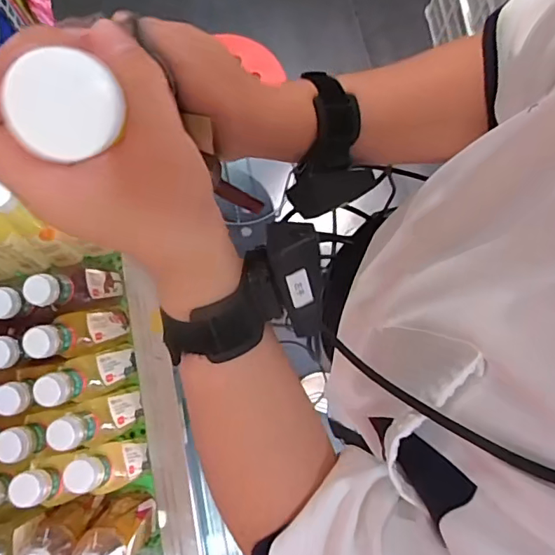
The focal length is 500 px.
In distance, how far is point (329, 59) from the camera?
189.1cm

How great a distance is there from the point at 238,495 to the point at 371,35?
189.8cm

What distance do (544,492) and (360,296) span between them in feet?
0.834

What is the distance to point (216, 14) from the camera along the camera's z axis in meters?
1.886

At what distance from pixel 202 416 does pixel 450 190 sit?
23.6cm

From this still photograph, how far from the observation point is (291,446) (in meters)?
0.336

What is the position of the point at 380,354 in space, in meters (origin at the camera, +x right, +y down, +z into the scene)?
(0.081, 0.060, 0.395)

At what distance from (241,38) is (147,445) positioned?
97.9cm

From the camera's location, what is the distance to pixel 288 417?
1.135 feet

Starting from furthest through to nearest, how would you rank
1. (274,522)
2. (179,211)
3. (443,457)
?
(274,522), (443,457), (179,211)

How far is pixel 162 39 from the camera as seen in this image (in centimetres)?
31.6

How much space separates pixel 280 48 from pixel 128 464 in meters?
1.650

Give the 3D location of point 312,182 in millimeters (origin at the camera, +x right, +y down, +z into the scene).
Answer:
(27, -72, 381)

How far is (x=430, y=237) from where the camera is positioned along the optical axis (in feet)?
1.226

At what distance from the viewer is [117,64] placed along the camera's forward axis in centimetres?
19.8

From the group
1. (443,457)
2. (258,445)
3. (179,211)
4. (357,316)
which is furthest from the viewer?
(357,316)

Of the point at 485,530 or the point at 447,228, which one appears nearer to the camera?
the point at 485,530

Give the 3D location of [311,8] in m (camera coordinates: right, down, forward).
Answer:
(0.127, -1.002, 1.871)

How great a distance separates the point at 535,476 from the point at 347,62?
191.1 cm

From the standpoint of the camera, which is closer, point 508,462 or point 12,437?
point 508,462

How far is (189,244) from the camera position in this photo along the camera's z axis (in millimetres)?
237

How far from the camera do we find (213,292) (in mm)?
256

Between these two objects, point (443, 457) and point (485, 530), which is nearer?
point (485, 530)
